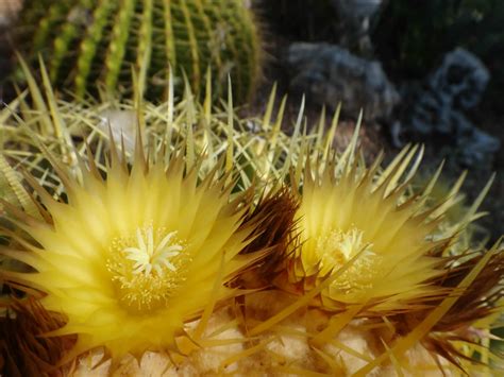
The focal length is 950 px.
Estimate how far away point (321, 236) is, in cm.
24.3
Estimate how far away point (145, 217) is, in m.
0.23
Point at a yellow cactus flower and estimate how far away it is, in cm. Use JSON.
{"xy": [365, 234], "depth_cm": 24.5}
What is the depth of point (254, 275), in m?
0.23
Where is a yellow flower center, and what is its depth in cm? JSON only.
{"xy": [147, 268], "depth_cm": 21.6}
